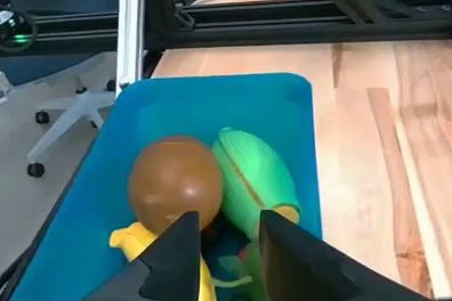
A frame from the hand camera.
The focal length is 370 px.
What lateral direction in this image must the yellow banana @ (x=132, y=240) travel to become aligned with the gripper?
right
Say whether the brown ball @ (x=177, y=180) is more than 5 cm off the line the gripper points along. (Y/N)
N
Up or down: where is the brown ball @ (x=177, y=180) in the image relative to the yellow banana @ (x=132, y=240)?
up
